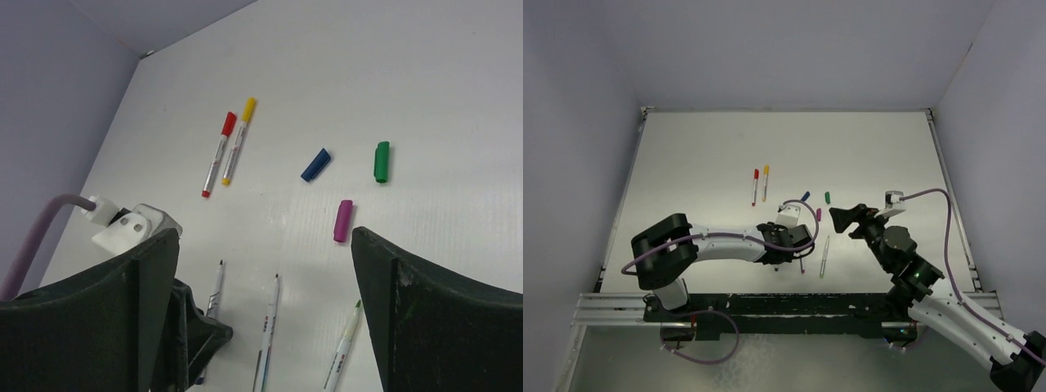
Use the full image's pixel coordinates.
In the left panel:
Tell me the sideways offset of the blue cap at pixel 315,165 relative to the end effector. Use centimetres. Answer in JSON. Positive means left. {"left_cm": -5.6}
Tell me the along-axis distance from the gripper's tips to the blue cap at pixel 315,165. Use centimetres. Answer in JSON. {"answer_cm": 17.4}
